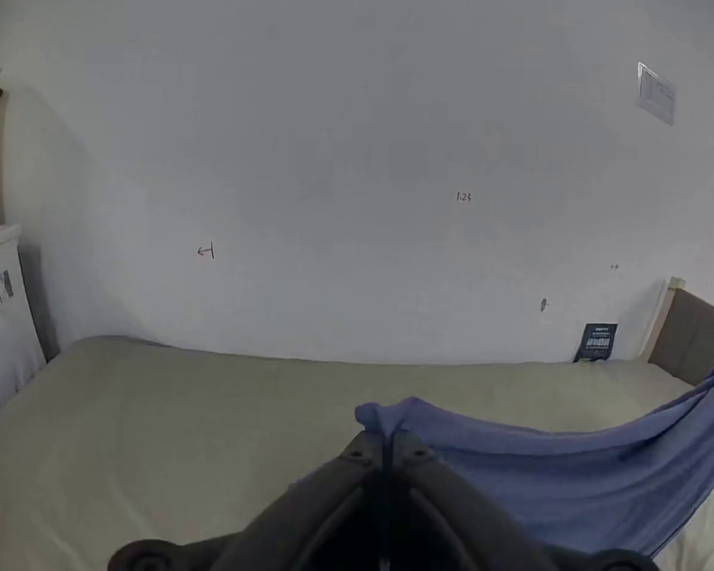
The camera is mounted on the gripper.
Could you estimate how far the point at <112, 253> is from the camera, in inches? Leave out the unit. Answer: 31.1
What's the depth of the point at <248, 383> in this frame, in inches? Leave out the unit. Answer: 29.5
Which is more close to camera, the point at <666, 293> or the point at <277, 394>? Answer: point at <277, 394>
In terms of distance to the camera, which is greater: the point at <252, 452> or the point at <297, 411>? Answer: point at <297, 411>
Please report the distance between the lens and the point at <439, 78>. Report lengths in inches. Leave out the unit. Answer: 27.6
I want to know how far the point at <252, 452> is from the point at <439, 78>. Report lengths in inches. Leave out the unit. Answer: 35.5
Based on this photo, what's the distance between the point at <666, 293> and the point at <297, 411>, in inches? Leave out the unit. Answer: 52.8
